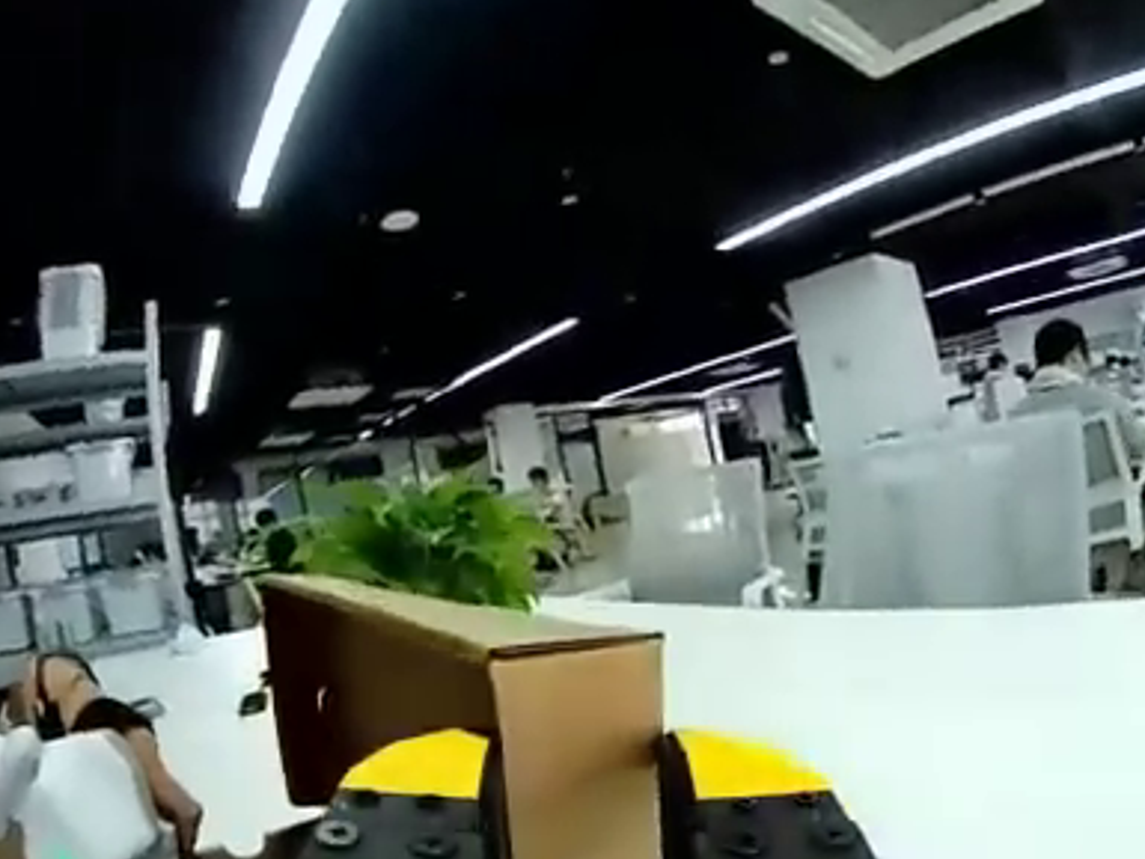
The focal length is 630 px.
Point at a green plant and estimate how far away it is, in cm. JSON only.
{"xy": [447, 536], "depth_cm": 76.8}
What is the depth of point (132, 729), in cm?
27.5
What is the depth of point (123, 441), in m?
2.121
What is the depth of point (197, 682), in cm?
105.9
